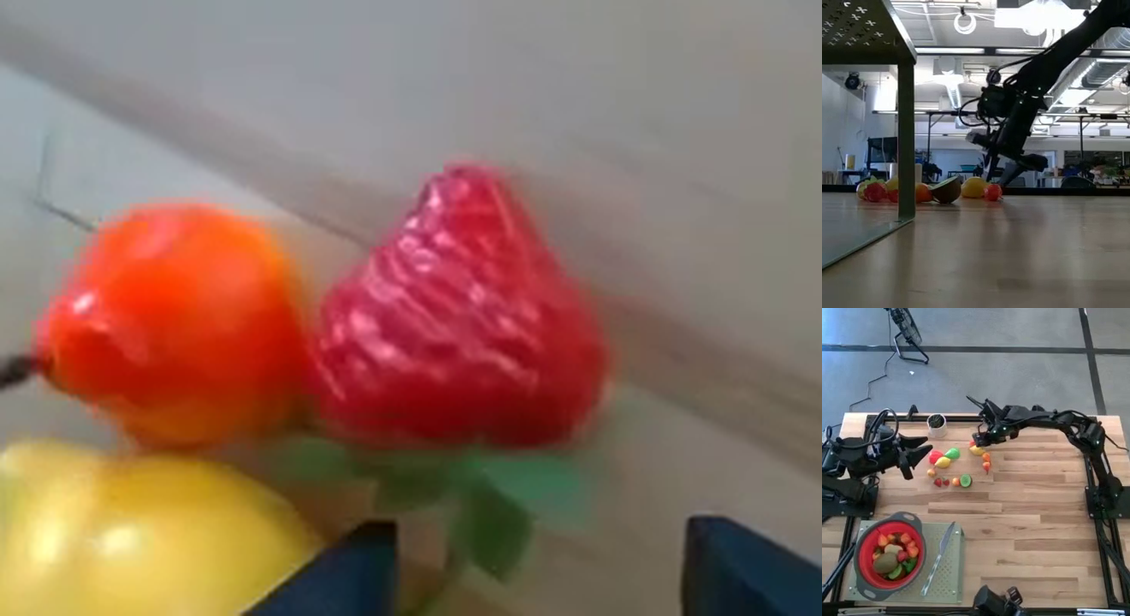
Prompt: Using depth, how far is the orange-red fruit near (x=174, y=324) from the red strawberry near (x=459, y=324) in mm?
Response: Roughly 34 millimeters

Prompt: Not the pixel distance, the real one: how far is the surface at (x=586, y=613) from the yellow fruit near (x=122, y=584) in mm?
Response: Roughly 57 millimeters

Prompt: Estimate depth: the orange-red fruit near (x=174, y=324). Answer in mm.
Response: Roughly 115 millimeters

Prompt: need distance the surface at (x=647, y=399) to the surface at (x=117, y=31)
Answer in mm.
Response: Roughly 90 millimeters

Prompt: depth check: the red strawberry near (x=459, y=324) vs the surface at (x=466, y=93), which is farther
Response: The surface at (x=466, y=93)

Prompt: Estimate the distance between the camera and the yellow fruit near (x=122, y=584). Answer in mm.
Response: Roughly 109 millimeters

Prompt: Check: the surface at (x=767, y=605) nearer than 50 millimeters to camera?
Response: No

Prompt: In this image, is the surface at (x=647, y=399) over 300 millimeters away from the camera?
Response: No

